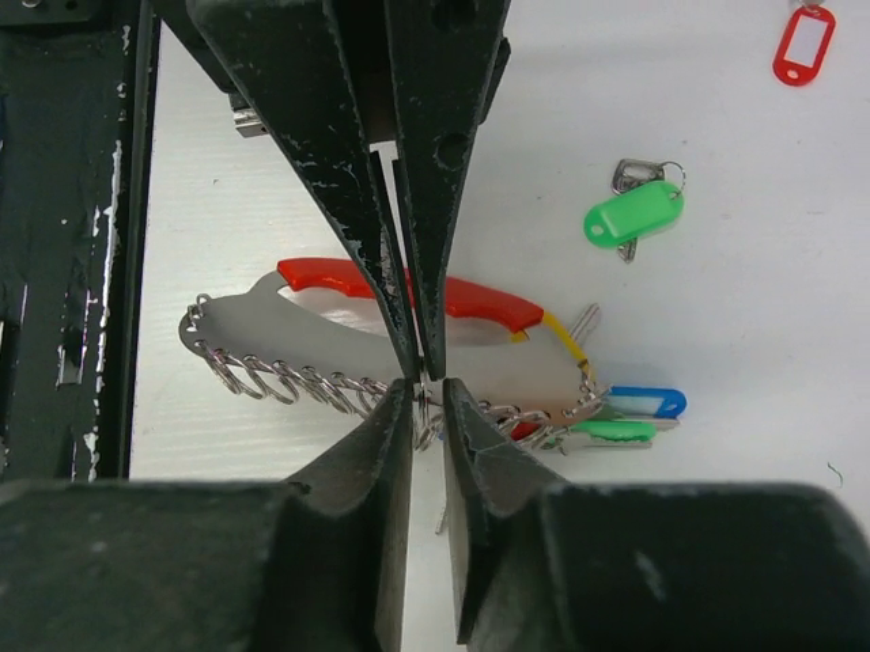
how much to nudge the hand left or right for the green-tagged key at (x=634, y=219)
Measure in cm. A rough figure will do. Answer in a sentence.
Relative to the jaws, the side-to-side position of the green-tagged key at (x=634, y=219) is 10 cm right.
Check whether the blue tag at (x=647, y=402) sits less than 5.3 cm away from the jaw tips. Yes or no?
no
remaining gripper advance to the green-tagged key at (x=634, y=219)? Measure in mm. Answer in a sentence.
Along the tool axis, the green-tagged key at (x=634, y=219) sits beyond the tool tip by 113 mm.
